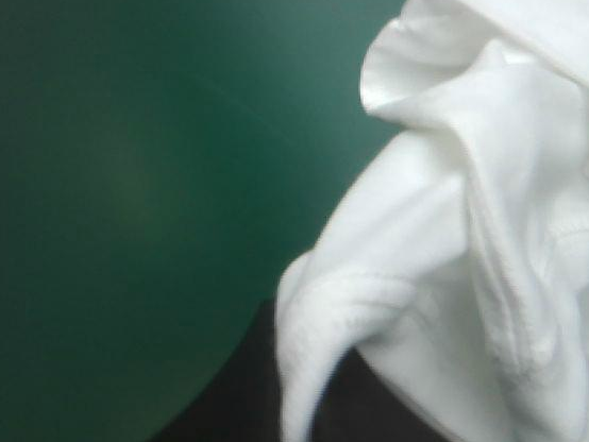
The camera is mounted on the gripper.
Prompt: What's the camera's distance to point column 343, row 146?
A. 0.22 metres
B. 0.36 metres
Response: B.

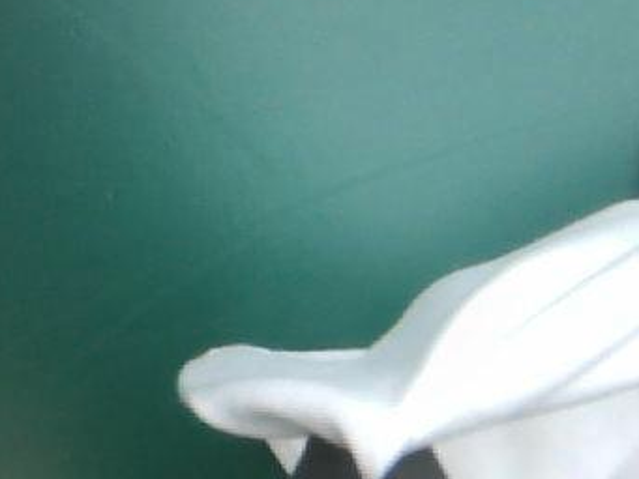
Prompt: What's the camera's distance to point column 113, row 384?
A. 0.27 metres
B. 0.39 metres
C. 0.56 metres
Response: A.

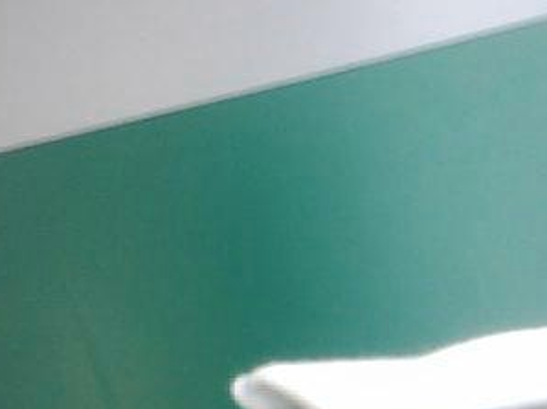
Prompt: What's the camera's distance to point column 435, row 226?
A. 0.29 metres
B. 0.58 metres
Response: B.

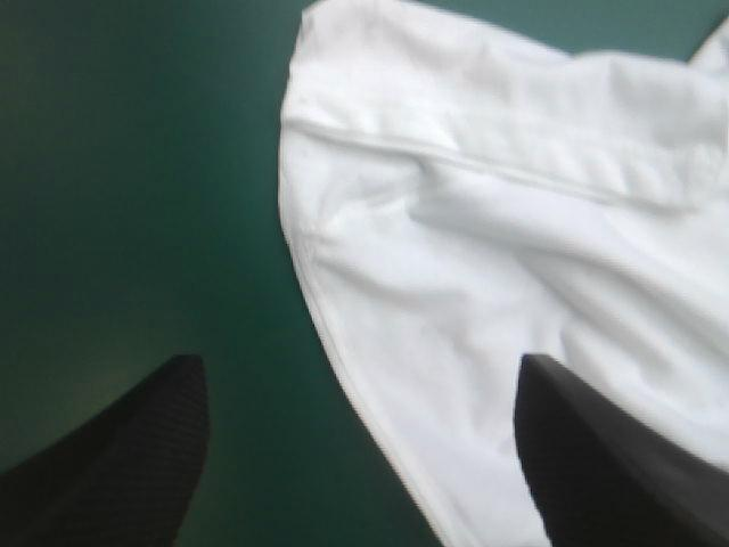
Prompt: What's the camera's distance to point column 489, row 214?
A. 0.26 metres
B. 0.13 metres
C. 0.38 metres
D. 0.18 metres
Response: A.

